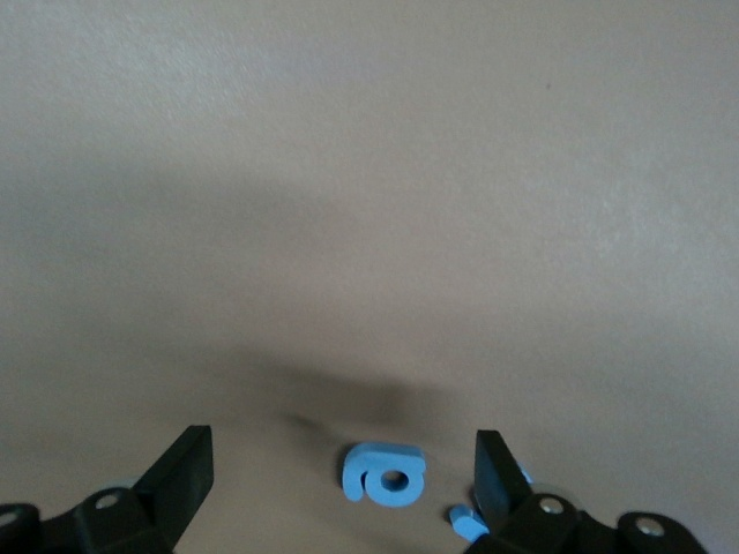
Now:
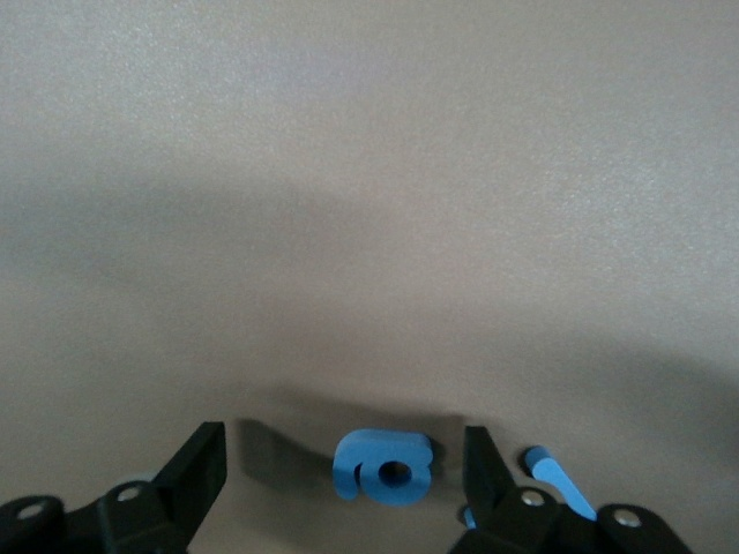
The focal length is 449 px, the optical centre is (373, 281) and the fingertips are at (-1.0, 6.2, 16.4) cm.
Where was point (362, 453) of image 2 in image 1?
[367, 463]
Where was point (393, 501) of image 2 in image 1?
[393, 502]
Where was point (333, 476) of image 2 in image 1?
[342, 481]
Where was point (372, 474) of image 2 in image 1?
[375, 481]
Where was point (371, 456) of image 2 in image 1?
[374, 466]
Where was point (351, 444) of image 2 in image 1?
[357, 456]
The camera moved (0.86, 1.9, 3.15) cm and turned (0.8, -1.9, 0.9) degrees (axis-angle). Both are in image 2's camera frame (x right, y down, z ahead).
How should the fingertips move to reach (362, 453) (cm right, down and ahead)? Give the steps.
In image 1: (367, 463)
Lens distortion: small
With the camera's turn undone = (367, 463) rotated by (-0.8, 1.9, -0.9) degrees = (385, 470)
Disparity in x = 385 − 362 = 23 px
Pixels from centre = 385 − 373 = 12 px
Depth = (focal length × move right − pixels from centre × move ahead) / disparity = (449 × 0.86 − 12 × 3.15) / 23 = (386.14 − 37.8) / 23 = 348.34 / 23 = 15.1 cm
Right of the camera = (x − centre x) × depth / focal length = (362 − 373) × 15.1 / 449 = -0.4 cm
Down from the camera = (y − centre y) × depth / focal length = (453 − 281) × 15.1 / 449 = 5.8 cm
Offset = (right, down, depth) − fingertips = (-0.4, 5.8, 15.1) − (-1.0, 6.2, 16.4) = (0.6, -0.4, -1.3) cm
Is that point where the fingertips would close? yes
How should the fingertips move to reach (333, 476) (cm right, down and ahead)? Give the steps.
In image 1: (342, 481)
Lens distortion: small
With the camera's turn undone = (342, 481) rotated by (-0.8, 1.9, -0.9) degrees = (360, 489)
Disparity in x = 360 − 333 = 27 px
Pixels from centre = 360 − 373 = -13 px
Depth = (focal length × move right − pixels from centre × move ahead) / disparity = (449 × 0.86 − (-13) × 3.15) / 27 = (386.14 − (-40.95)) / 27 = 427.09 / 27 = 15.8 cm
Right of the camera = (x − centre x) × depth / focal length = (333 − 373) × 15.8 / 449 = -1.4 cm
Down from the camera = (y − centre y) × depth / focal length = (476 − 281) × 15.8 / 449 = 6.9 cm
Offset = (right, down, depth) − fingertips = (-1.4, 6.9, 15.8) − (-1.0, 6.2, 16.4) = (-0.4, 0.7, -0.6) cm
Is that point where the fingertips would close? yes
